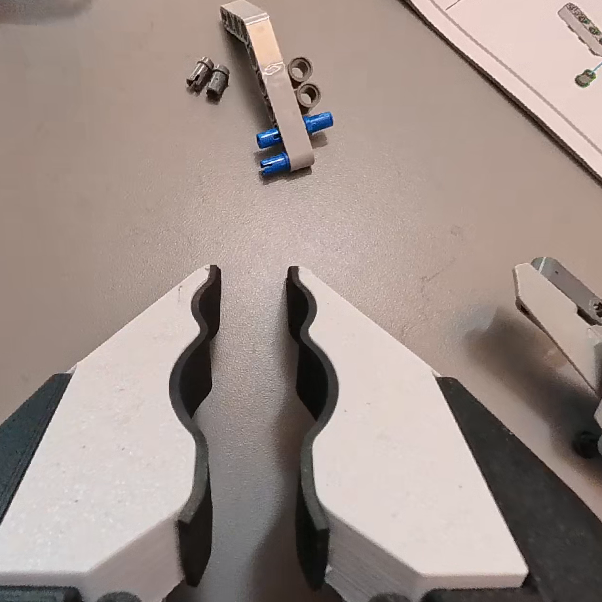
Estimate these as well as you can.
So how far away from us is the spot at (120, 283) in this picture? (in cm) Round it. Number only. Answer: 15
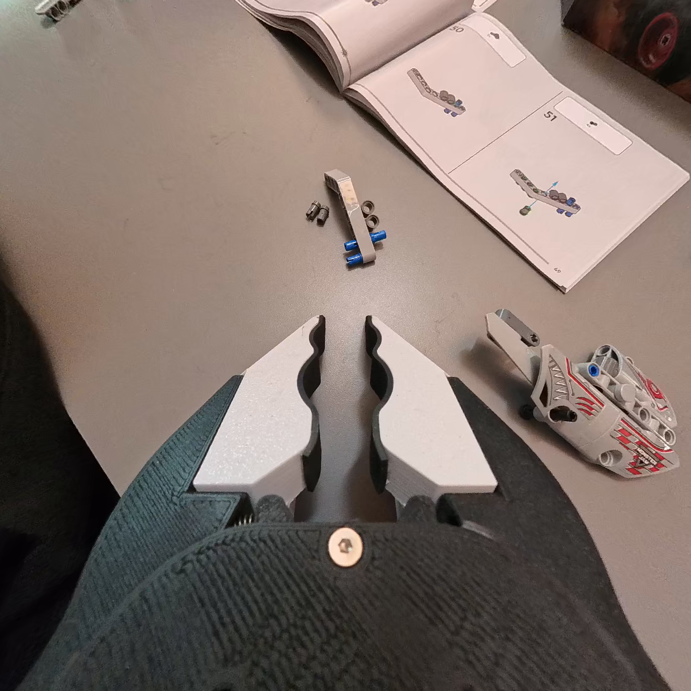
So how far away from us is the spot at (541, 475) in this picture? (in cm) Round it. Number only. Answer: 7
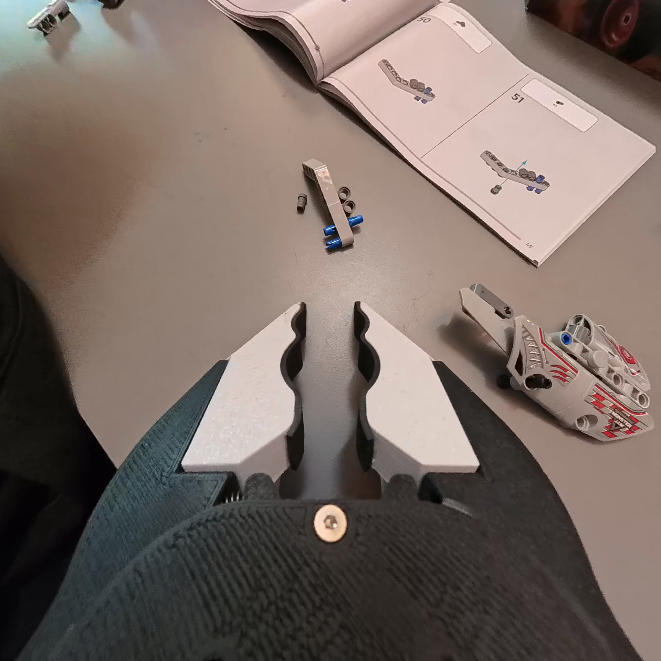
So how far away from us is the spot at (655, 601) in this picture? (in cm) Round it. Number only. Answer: 12
